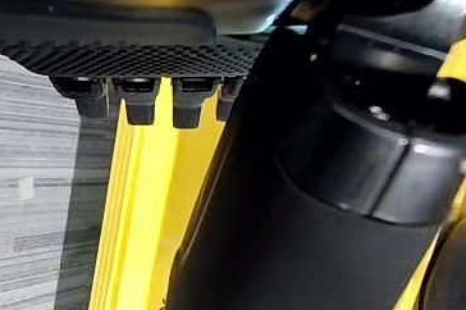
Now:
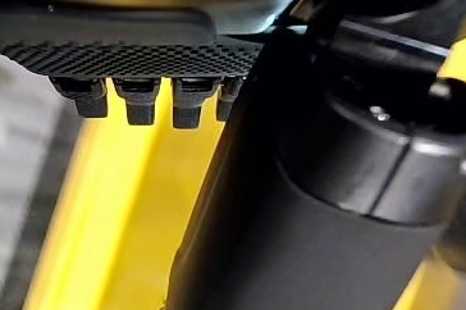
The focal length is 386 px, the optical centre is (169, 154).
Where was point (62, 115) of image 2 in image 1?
[84, 158]
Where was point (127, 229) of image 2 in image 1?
[161, 266]
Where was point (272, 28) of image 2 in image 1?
on the gripper
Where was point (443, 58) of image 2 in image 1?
on the gripper
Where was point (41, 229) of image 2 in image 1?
[81, 262]
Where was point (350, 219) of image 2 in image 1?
on the gripper
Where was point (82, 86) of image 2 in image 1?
on the gripper
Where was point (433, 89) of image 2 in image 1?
on the gripper
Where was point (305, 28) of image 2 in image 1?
on the gripper
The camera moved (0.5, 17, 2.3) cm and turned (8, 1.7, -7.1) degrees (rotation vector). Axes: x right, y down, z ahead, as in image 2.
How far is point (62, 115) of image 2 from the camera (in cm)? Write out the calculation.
Same point in image 1: (84, 158)
Lens distortion: small
Corrected for the turn = (84, 158) rotated by (-8, -1.7, 7.1) degrees = (68, 201)
Disparity in y = 201 - 115 = 86 px
Pixels from centre = 201 - 154 = 47 px
Depth = (focal length * move down - pixels from centre * move ahead) / disparity = (386 * 17 - 47 * 2.3) / 86 = (6562 - 108.1) / 86 = 6453.9 / 86 = 75.0 cm
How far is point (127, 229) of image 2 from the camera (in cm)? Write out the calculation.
Same point in image 1: (161, 266)
Lens distortion: small
Corrected for the turn = (161, 266) rotated by (-8, -1.7, 7.1) degrees = (131, 325)
Disparity in y = 325 - 229 = 96 px
Pixels from centre = 325 - 154 = 171 px
Depth = (focal length * move down - pixels from centre * move ahead) / disparity = (386 * 17 - 171 * 2.3) / 96 = (6562 - 393.3) / 96 = 6168.7 / 96 = 64.3 cm
